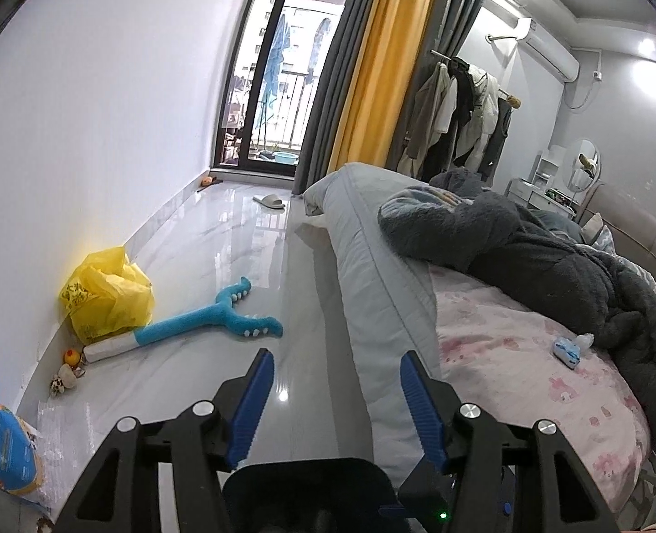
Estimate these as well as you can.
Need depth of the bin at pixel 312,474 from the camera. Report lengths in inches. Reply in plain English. The depth of the bin at pixel 312,474 is 11.8 in.
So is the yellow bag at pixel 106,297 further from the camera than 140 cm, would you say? nope
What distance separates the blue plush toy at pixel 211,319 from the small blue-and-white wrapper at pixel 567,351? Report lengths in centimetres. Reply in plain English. The blue plush toy at pixel 211,319 and the small blue-and-white wrapper at pixel 567,351 are 88.1 cm apart.
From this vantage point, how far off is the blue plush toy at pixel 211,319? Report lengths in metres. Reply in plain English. In this image, the depth of the blue plush toy at pixel 211,319 is roughly 0.793 m.
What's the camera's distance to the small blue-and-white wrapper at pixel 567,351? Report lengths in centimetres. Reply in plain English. The range from the camera to the small blue-and-white wrapper at pixel 567,351 is 30.7 cm.
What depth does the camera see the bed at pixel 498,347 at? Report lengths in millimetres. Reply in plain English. The distance from the camera to the bed at pixel 498,347 is 311 mm.
